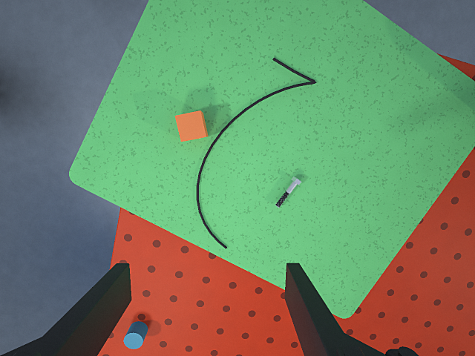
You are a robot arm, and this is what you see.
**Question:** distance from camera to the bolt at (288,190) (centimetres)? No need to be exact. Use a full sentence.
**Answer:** The bolt at (288,190) lies at roughly 32 cm from the camera.

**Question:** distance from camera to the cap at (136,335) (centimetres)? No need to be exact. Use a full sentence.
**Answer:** The cap at (136,335) lies at roughly 34 cm from the camera.

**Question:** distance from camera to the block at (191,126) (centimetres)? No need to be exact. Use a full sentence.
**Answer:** The block at (191,126) lies at roughly 28 cm from the camera.

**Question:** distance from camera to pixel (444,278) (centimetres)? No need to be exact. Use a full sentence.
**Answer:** Pixel (444,278) lies at roughly 37 cm from the camera.

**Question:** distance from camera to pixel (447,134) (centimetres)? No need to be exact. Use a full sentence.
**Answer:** Pixel (447,134) lies at roughly 33 cm from the camera.

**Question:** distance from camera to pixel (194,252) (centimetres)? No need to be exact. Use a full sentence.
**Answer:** Pixel (194,252) lies at roughly 34 cm from the camera.

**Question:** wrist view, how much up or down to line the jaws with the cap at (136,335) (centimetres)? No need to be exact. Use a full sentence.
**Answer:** In the gripper frame, the vertical correction needed to align with the cap at (136,335) is 21 cm down.

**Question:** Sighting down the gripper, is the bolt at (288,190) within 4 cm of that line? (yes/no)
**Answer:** No

